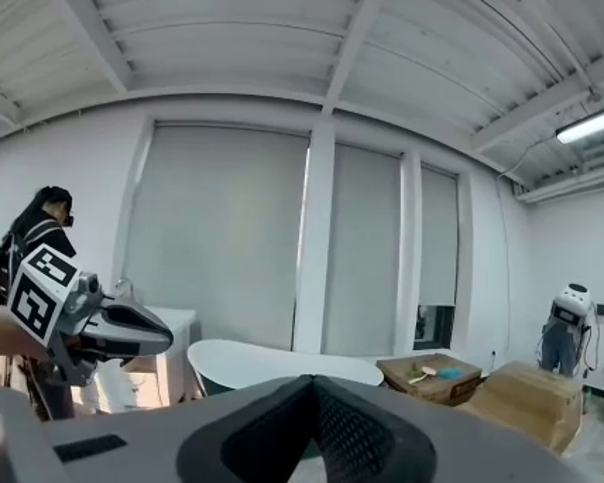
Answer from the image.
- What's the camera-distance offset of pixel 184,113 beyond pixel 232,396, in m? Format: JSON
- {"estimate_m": 1.57}
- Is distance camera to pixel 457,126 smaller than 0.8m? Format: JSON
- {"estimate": false}
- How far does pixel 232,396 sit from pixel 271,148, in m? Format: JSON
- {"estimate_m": 1.93}
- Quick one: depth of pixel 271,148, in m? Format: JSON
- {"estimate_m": 1.79}
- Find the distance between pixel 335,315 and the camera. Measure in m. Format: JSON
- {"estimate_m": 1.69}
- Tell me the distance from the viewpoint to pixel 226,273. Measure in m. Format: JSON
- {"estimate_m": 1.60}
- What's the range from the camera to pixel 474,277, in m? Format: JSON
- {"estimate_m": 1.74}
